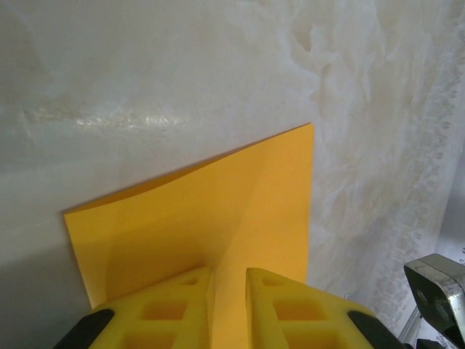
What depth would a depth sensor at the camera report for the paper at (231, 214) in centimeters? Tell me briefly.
Approximately 9.5 cm.

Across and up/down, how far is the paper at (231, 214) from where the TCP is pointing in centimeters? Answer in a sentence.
Adjust 0.0 cm to the right and 1.9 cm up.

